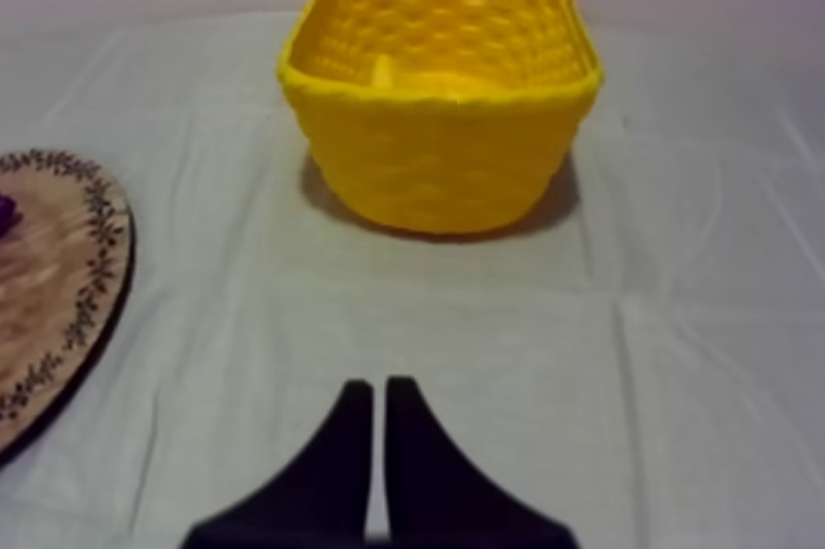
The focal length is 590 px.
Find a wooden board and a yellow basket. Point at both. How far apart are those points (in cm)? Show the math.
Wooden board: at (19, 311), depth ≈ 31.5 cm
Yellow basket: at (456, 154), depth ≈ 29.7 cm
Gap across the image ≈ 28.0 cm
Depth gap = 31.5 - 29.7 = 1.8 cm
Distance = sqrt(gap across the image^2 + depth gap^2) = sqrt(28.0^2 + 1.8^2) = 28.1 cm
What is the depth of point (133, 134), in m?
0.432
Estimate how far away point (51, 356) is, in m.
0.287
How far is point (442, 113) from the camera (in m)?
0.275
